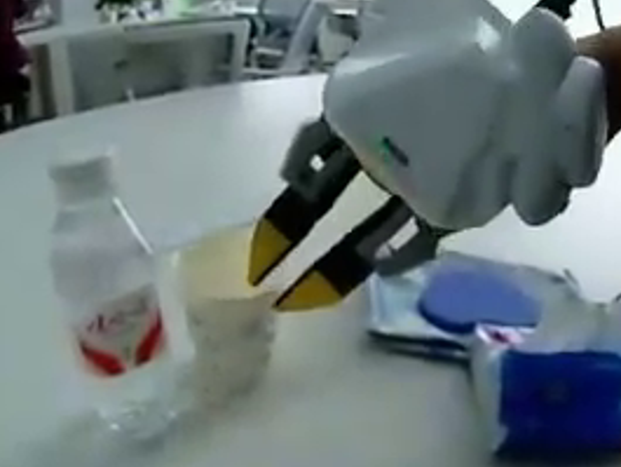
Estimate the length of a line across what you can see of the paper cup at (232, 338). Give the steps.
True size: about 11.3 cm
Opposite edges: (220, 233), (240, 396)
Apparent size = sqrt((240 - 220)^2 + (396 - 233)^2) = 164 px
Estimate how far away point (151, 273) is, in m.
0.243
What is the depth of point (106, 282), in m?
0.230
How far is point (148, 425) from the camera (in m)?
0.307
